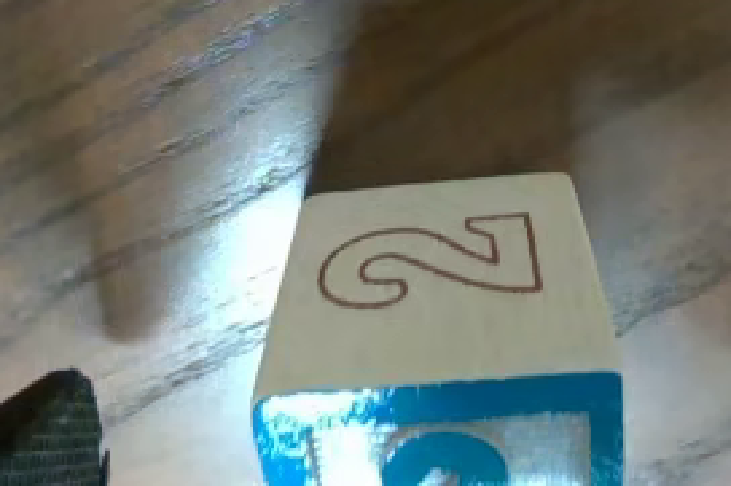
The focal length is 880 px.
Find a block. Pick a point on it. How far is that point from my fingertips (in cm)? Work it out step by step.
Where the fingertips would meet: pixel (409, 437), depth ≈ 9.5 cm
Block: pixel (439, 379), depth ≈ 6.7 cm
Ahead = object depth − fingertip depth = 6.7 − 9.5 = -2.8 cm
Right of the fingertips ≈ 0.2 cm
Down from the fingertips ≈ -1.5 cm
Straight-line distance = √(ahead² + right² + down²) = √((-2.8)² + 0.2² + (-1.5)²) = 3.2 cm
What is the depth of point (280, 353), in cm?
7.2
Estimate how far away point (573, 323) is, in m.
0.070
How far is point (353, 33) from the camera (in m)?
0.086
